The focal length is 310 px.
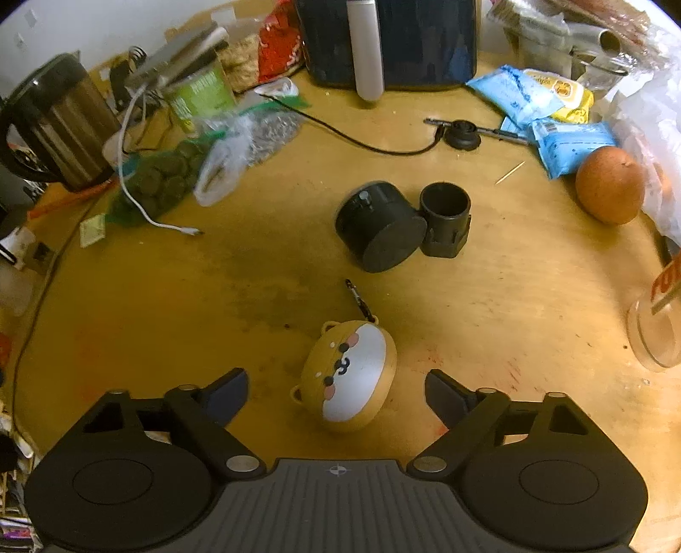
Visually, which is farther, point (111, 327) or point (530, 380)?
point (111, 327)

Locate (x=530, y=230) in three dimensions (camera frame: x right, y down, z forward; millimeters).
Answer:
(173, -60, 243)

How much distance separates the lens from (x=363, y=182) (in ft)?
0.981

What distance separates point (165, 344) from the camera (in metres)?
0.255

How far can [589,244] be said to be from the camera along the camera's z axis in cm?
22.5

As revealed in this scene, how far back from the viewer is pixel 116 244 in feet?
1.079

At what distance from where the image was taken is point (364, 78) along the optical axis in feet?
0.995

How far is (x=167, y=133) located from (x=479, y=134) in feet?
1.568

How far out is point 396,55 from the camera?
1.047 ft

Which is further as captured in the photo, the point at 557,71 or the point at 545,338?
the point at 557,71

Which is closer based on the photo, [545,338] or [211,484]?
[211,484]

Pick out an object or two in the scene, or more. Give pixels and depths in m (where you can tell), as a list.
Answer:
- clear shaker cup [660, 328]
- round wooden table [213, 306]: 0.263 m
- yellow dog-face case [349, 377]: 0.172 m

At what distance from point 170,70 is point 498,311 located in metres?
0.431

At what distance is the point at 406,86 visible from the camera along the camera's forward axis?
364mm

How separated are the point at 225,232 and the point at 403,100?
0.952 feet

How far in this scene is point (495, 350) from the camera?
8.09 inches

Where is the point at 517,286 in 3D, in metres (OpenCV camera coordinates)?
(0.142, -0.008, 0.223)
